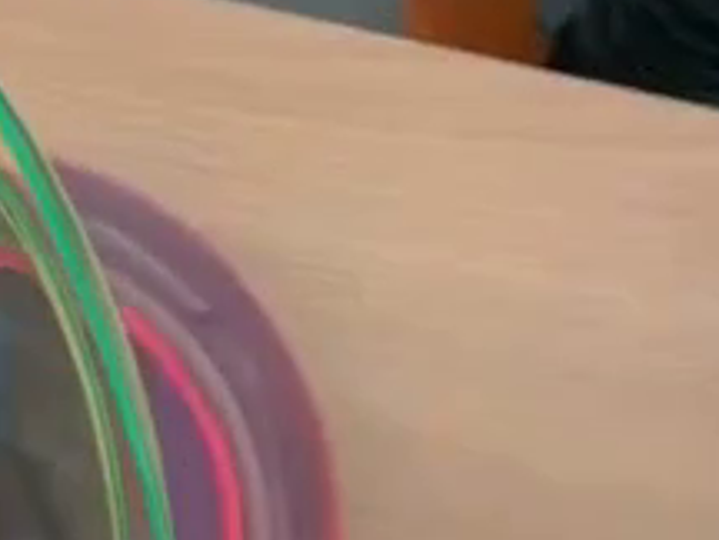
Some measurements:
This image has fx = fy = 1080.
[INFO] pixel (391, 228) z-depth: 23.5 cm.
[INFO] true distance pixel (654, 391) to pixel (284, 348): 7.2 cm.
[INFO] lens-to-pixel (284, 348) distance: 22.3 cm.
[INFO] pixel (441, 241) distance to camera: 23.5 cm.
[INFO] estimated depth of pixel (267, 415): 21.7 cm.
